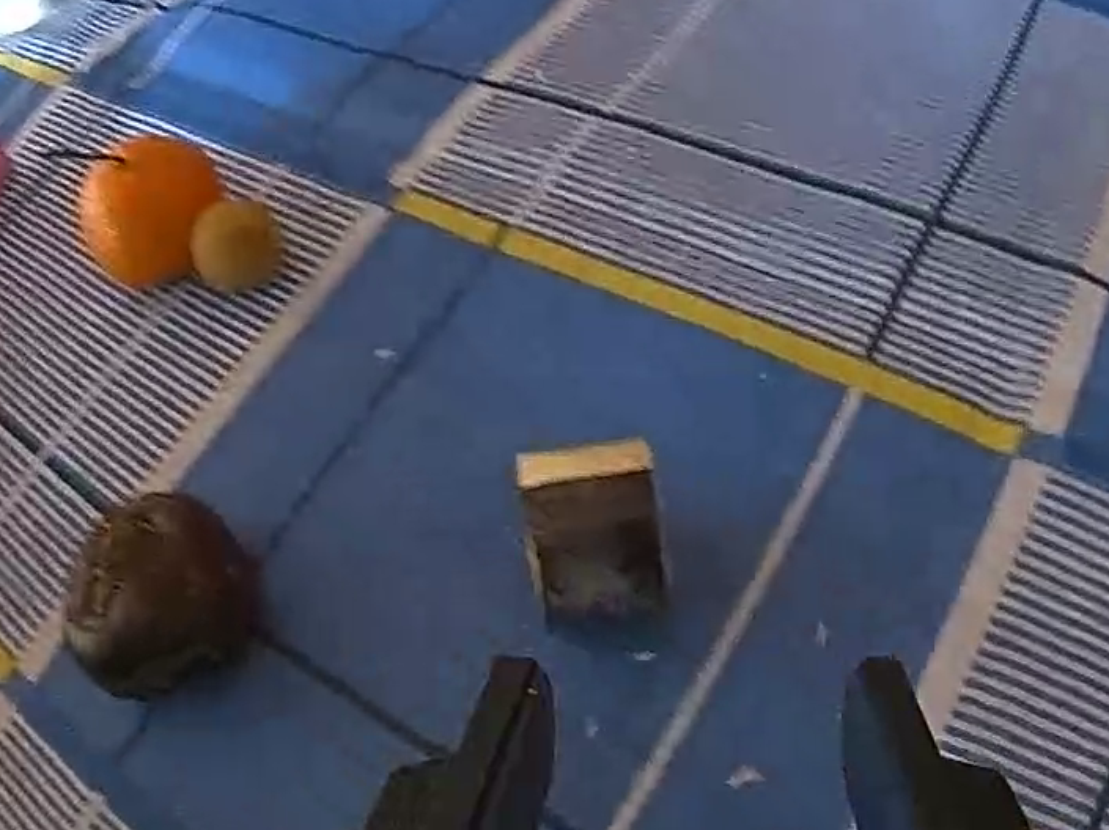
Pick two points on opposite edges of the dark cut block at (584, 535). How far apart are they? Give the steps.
Physical size ≈ 2.3 cm
Edge pixels: (524, 544), (659, 526)
Apparent size = sqrt((659 - 524)^2 + (544 - 526)^2) = 136 px
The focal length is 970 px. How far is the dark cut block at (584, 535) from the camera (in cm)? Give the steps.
Depth = focal length * physical size / apparent size = 970 * 2.3 / 136 = 16.4 cm
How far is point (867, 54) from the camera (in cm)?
25.8
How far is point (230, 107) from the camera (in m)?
0.271
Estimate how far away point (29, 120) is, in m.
0.287
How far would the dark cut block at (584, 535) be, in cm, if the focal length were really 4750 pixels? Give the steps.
Depth = focal length * physical size / apparent size = 4750 * 2.3 / 136 = 80.3 cm
